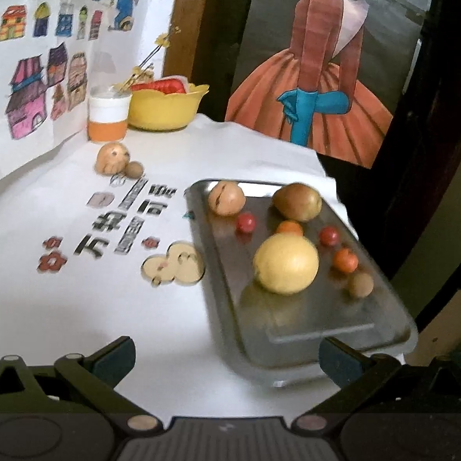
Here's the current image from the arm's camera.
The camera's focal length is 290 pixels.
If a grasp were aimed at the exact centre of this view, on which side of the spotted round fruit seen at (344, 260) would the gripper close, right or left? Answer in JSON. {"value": "left"}
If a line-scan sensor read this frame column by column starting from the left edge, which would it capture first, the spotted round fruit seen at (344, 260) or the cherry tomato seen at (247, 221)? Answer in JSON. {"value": "the cherry tomato"}
